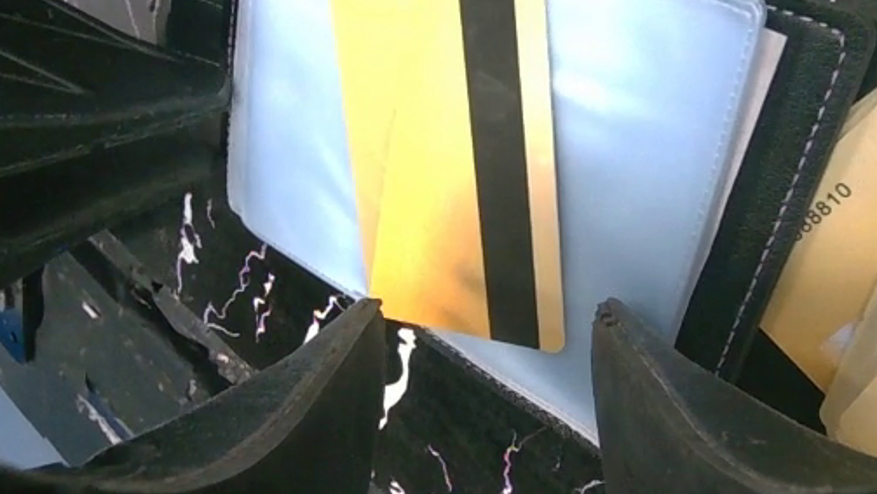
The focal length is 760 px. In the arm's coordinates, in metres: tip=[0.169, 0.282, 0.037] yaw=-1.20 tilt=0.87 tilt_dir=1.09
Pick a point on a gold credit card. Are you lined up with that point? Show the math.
Gold credit card: pixel (436, 2)
Spot straight below the gripper: (527, 291)
Gap right in the image ≈ -0.020 m
Gap up in the image ≈ 0.058 m
Image right, in the arm's axes = (cos(yaw), sin(yaw)) = (cos(-1.20), sin(-1.20)) = (0.362, -0.932)
Image up, in the arm's axes = (-sin(yaw), cos(yaw)) = (0.932, 0.362)
Move = gap right × image right + gap up × image up = -0.020 × (0.362, -0.932) + 0.058 × (0.932, 0.362) = (0.047, 0.040) m
New position = tip + move = (0.169, 0.282) + (0.047, 0.040) = (0.216, 0.322) m
Distance to move = √(0.047² + 0.040²) = 0.062 m
Lined up (within 0.02 m)? 0.062 ≥ 0.02, so no
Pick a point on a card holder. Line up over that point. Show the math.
Card holder: pixel (645, 177)
Spot straight below the gripper: (527, 291)
Gap right in the image ≈ 0.026 m
Gap up in the image ≈ 0.028 m
Image right, in the arm's axes = (cos(yaw), sin(yaw)) = (cos(-1.20), sin(-1.20)) = (0.362, -0.932)
Image up, in the arm's axes = (-sin(yaw), cos(yaw)) = (0.932, 0.362)
Move = gap right × image right + gap up × image up = 0.026 × (0.362, -0.932) + 0.028 × (0.932, 0.362) = (0.036, -0.014) m
New position = tip + move = (0.169, 0.282) + (0.036, -0.014) = (0.205, 0.268) m
Distance to move = √(0.036² + (-0.014)²) = 0.039 m
Lined up before moving (within 0.02 m)? 0.039 ≥ 0.02, so no
